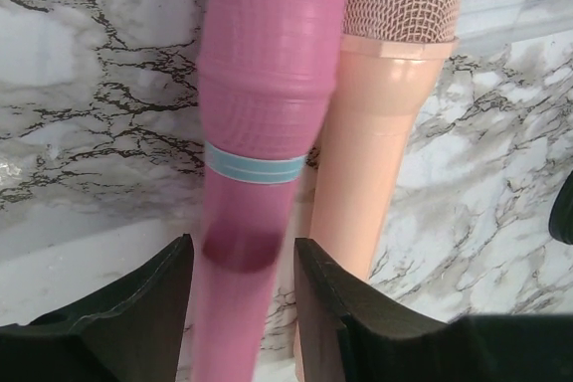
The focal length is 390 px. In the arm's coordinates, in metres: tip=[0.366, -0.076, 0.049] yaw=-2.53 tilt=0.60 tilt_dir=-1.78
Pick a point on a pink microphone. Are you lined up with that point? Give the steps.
Pink microphone: pixel (261, 86)
Where the gripper would land if lowered vertically: (246, 247)
Offset right in the image ≈ 0.002 m
Offset up in the image ≈ 0.062 m
Image right, in the arm's axes = (cos(yaw), sin(yaw)) = (cos(-2.53), sin(-2.53)) = (-0.819, -0.574)
Image up, in the arm's axes = (-sin(yaw), cos(yaw)) = (0.574, -0.819)
Move = offset right · image right + offset up · image up = 0.002 · (-0.819, -0.574) + 0.062 · (0.574, -0.819) = (0.034, -0.052) m
Goal = tip + move = (0.366, -0.076) + (0.034, -0.052) = (0.400, -0.128) m
Distance to move = √(0.034² + (-0.052)²) = 0.062 m
Lined up (within 0.02 m)? 0.062 ≥ 0.02, so no
